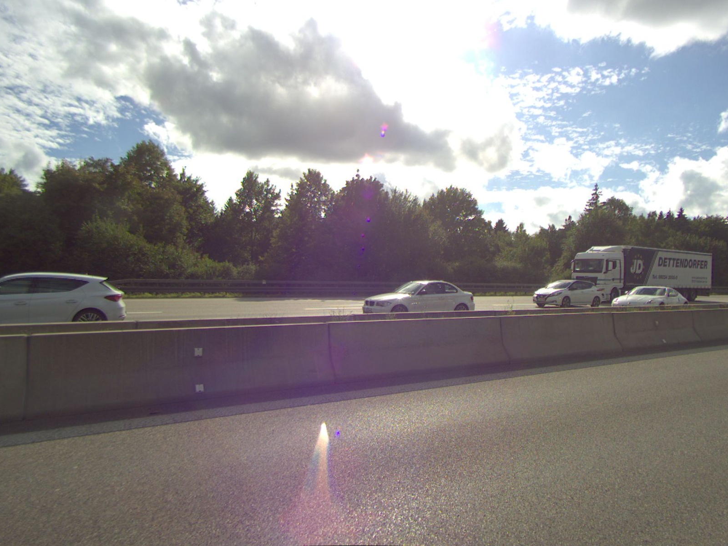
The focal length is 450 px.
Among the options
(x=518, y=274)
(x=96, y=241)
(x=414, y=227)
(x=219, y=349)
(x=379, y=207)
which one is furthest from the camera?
(x=518, y=274)

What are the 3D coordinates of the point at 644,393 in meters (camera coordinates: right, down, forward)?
(3.76, 1.55, 6.07)

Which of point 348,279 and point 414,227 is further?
point 414,227

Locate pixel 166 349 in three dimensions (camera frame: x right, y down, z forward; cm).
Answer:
(-236, 87, 529)

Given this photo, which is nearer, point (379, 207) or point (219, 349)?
point (219, 349)

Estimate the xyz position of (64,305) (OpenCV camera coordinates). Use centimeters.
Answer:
(-676, 70, 1001)

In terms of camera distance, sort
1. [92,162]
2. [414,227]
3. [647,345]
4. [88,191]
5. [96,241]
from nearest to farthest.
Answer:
[647,345] < [96,241] < [88,191] < [92,162] < [414,227]

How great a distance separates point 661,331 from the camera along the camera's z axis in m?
11.0

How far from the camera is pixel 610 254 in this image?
32.0 meters

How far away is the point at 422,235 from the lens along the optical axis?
1818 inches

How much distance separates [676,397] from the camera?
5776 mm

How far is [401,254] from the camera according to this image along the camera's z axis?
4422cm

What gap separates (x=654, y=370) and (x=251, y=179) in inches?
2010

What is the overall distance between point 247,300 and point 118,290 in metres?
11.9

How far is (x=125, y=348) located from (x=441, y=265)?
1573 inches

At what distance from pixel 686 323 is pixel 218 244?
4160 centimetres

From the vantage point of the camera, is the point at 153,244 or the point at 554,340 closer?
the point at 554,340

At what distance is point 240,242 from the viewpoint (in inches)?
2086

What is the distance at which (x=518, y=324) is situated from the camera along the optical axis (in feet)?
27.9

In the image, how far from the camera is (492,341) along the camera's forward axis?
8.06 metres

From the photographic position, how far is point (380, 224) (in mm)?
49101

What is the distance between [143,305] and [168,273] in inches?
859

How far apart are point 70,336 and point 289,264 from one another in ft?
115
